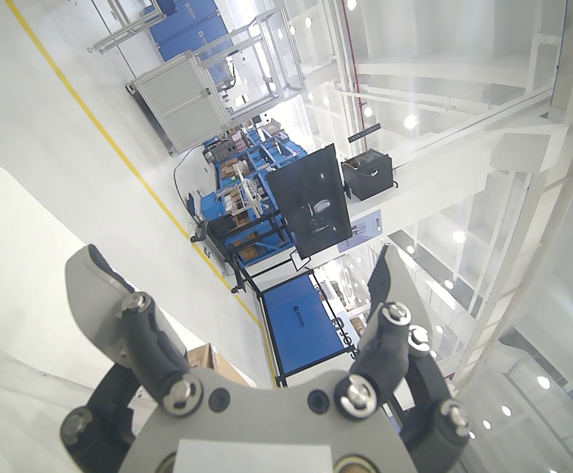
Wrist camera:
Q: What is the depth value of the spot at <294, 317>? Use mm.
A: Approximately 3231 millimeters.
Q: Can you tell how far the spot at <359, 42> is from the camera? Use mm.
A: Approximately 4732 millimeters.
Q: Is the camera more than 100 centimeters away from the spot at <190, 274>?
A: Yes.
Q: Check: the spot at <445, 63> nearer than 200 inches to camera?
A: Yes.
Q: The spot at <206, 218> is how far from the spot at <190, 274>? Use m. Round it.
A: Approximately 1.11 meters.
